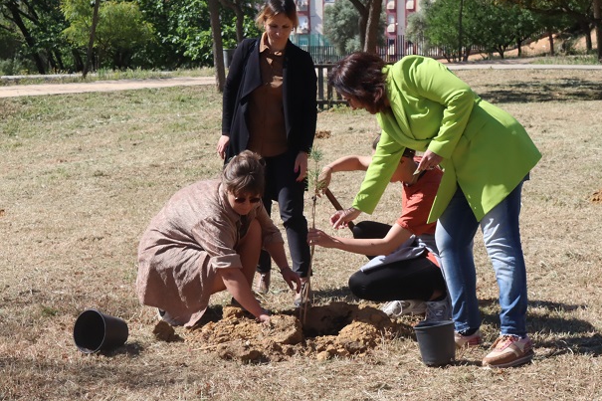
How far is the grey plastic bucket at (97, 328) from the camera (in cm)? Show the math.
Edge pixels: (72, 331), (128, 331)
True size ≈ 27.1 cm
Size in the image = 128 - 72 = 56 px
Focal length ≈ 910 px
Distance = focal length · true size / size in the image = 910 · 27.1 / 56 = 440.4 cm
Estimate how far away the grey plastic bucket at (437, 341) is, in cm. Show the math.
Edge pixels: (435, 321), (435, 367)
True size ≈ 20.2 cm
Size in the image = 367 - 321 = 46 px
Distance = focal length · true size / size in the image = 910 · 20.2 / 46 = 399.6 cm
